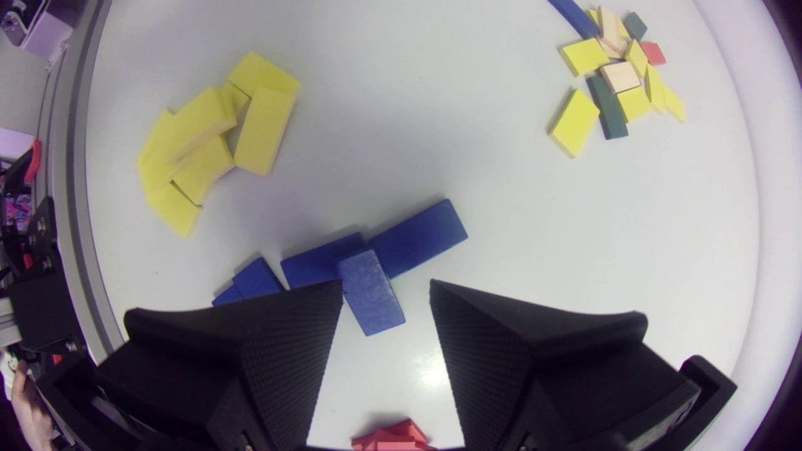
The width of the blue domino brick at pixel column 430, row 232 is 2.1 cm.
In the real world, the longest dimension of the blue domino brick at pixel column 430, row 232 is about 4.1 cm.
